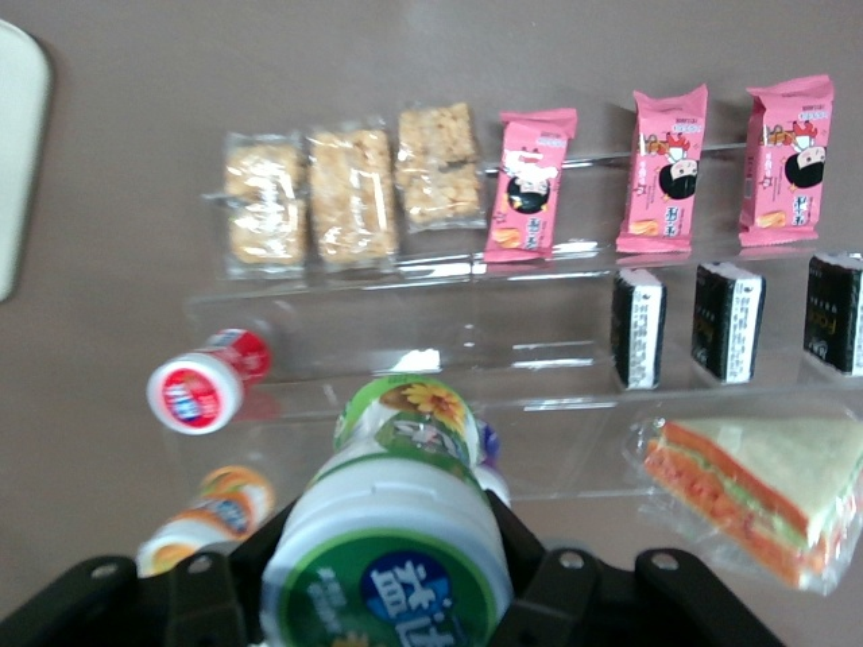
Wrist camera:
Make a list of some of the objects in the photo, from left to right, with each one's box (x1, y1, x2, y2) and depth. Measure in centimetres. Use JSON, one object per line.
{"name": "red and white bottle", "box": [147, 328, 272, 435], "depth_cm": 34.8}
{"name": "clear plastic shelf", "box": [169, 144, 863, 500], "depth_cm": 50.0}
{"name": "rice cracker bar", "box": [225, 135, 307, 266], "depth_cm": 42.5}
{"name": "rice cracker bar", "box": [309, 129, 398, 266], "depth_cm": 42.7}
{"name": "rice cracker bar", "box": [396, 102, 483, 228], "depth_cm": 42.1}
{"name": "pink snack packet", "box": [484, 108, 577, 263], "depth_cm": 39.2}
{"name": "pink snack packet", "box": [616, 85, 708, 253], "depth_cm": 38.6}
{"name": "wrapped sandwich", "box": [645, 418, 863, 593], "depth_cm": 28.5}
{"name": "pink snack packet", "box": [740, 75, 835, 247], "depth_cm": 38.0}

